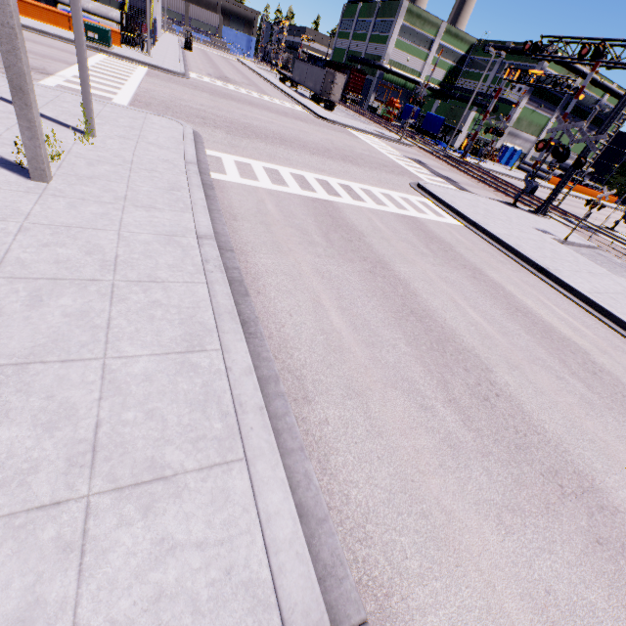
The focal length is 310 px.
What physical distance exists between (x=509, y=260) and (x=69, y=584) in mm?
13495

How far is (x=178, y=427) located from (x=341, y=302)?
12.6 feet

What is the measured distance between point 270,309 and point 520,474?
4.30 metres

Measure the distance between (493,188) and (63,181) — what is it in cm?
2762

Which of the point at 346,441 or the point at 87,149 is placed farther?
the point at 87,149

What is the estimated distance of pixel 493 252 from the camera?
11.7 metres

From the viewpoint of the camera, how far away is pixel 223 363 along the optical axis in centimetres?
383

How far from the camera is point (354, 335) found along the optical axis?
544 cm

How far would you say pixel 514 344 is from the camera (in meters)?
6.82

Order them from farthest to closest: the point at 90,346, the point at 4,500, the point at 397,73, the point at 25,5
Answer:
1. the point at 397,73
2. the point at 25,5
3. the point at 90,346
4. the point at 4,500

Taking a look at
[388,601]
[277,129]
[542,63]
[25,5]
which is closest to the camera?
[388,601]

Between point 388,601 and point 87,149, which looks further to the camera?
point 87,149

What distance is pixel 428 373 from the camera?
17.2ft

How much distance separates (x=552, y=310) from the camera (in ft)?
29.5

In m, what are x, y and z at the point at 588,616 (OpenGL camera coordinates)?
(2.71, -2.99, -3.08)

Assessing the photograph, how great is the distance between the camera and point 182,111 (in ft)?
48.5

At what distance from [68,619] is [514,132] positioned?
219 feet

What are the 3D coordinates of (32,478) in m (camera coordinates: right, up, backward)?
(-2.19, -1.29, -2.44)

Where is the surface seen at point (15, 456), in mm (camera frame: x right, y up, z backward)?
(-2397, -1153, -2520)

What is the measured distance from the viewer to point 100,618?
6.56ft

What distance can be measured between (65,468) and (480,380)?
579 cm

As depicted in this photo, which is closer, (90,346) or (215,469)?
(215,469)

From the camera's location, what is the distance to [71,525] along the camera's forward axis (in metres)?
2.30
